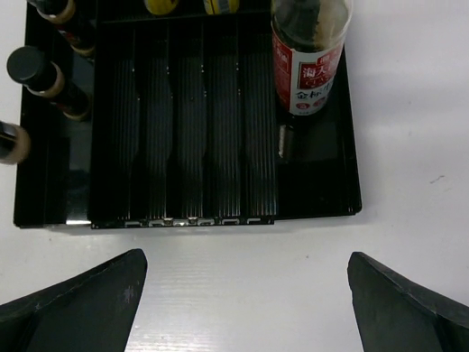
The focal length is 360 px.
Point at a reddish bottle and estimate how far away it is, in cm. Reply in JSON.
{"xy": [309, 27], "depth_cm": 26.9}
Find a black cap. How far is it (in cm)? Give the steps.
Pixel: (29, 68)
Endpoints: (19, 82), (45, 56)
Size in pixels = sqrt((45 - 19)^2 + (82 - 56)^2) = 37 px
Real size: about 3.6 cm
Depth = focal length * real size / size in pixels = 360 * 3.6 / 37 = 35.0 cm
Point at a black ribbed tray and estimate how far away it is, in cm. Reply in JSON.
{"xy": [189, 143], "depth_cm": 44.1}
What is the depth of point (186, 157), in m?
0.44
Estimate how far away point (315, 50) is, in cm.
28.7
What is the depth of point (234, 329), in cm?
41.7
